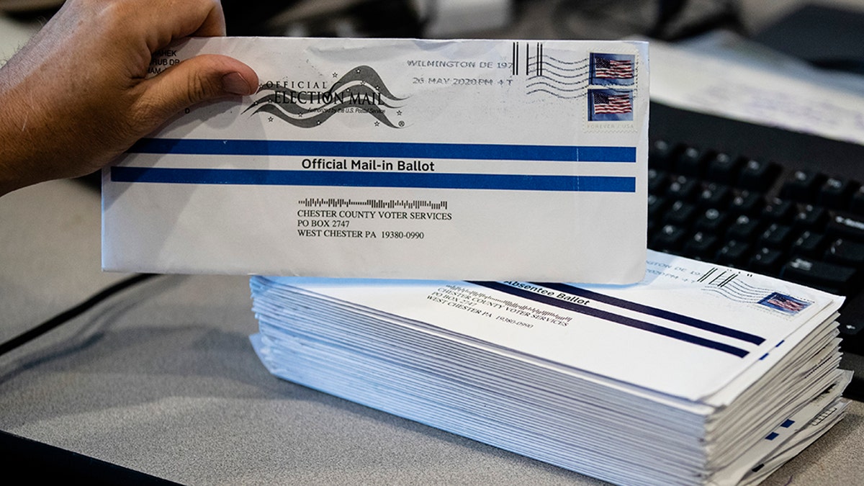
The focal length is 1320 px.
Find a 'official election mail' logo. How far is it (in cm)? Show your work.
Position in the image: (328, 99)
Edges: (245, 111), (405, 99)
Span in pixels = sqrt((405 - 245)**2 + (111 - 99)**2) = 160 px
Physical span ~ 7.0 cm
Distance from the camera = focal length * physical span / span in pixels = 1320 * 7.0 / 160 = 57.8 cm
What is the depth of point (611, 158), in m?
0.575
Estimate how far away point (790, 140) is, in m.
0.727
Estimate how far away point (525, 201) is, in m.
0.582
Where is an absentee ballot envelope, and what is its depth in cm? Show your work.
Position in the image: (396, 163)
Edges: (102, 189), (646, 145)
Span in pixels = sqrt((646 - 102)**2 + (189 - 145)**2) = 546 px
Physical span ~ 24.1 cm
Distance from the camera = focal length * physical span / span in pixels = 1320 * 24.1 / 546 = 58.3 cm
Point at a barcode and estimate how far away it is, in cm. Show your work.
Position in the image: (371, 202)
Edges: (297, 202), (446, 204)
Span in pixels = sqrt((446 - 297)**2 + (204 - 202)**2) = 149 px
Physical span ~ 6.6 cm
Distance from the camera = focal length * physical span / span in pixels = 1320 * 6.6 / 149 = 58.5 cm
